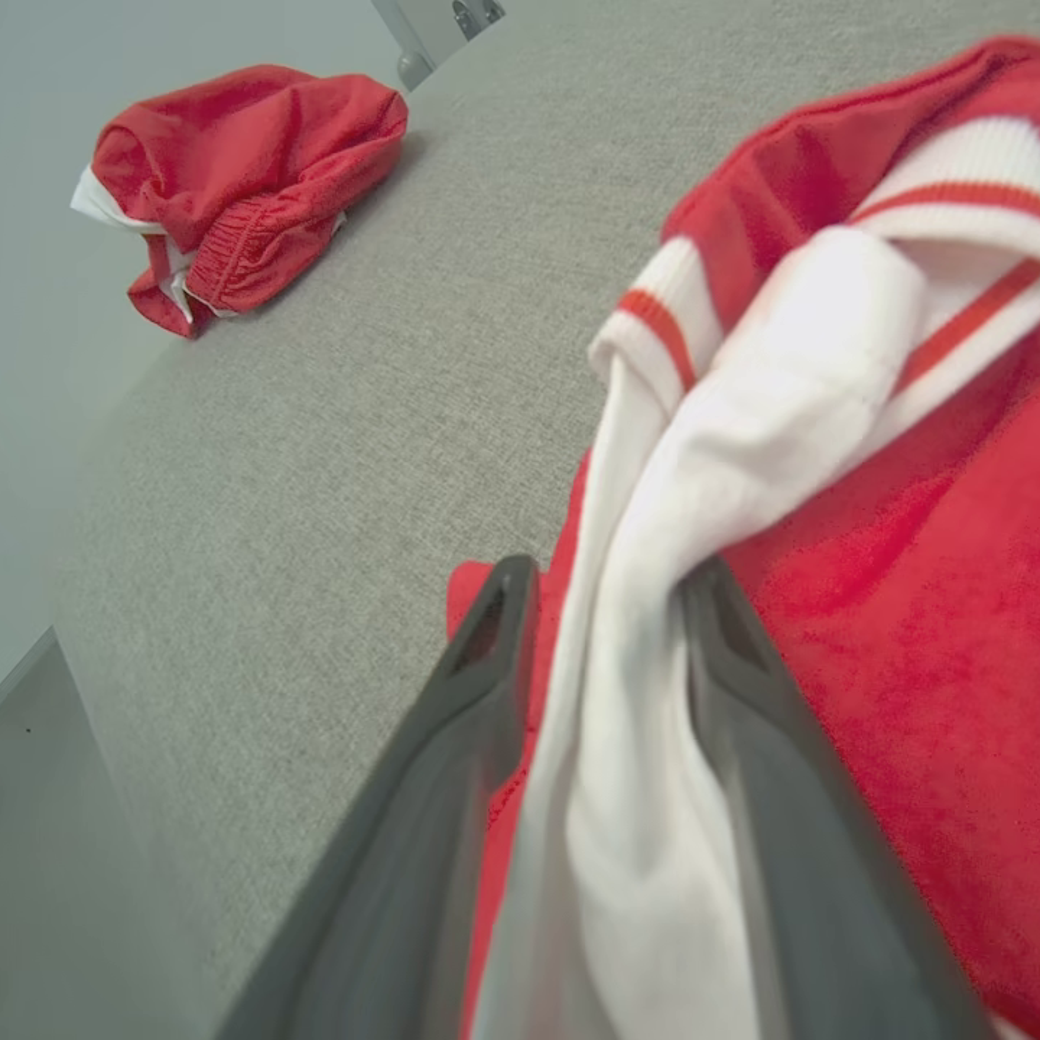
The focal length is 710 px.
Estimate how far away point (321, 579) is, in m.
0.208
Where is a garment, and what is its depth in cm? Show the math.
Position in the image: (234, 161)
Edges: (145, 237), (383, 86)
Span in pixels = sqrt((383 - 145)^2 + (237 - 86)^2) = 282 px
Real span: about 12.8 cm
Distance from the camera = focal length * real span / span in pixels = 710 * 12.8 / 282 = 32.2 cm
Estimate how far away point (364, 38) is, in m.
0.815
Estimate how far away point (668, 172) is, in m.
0.220
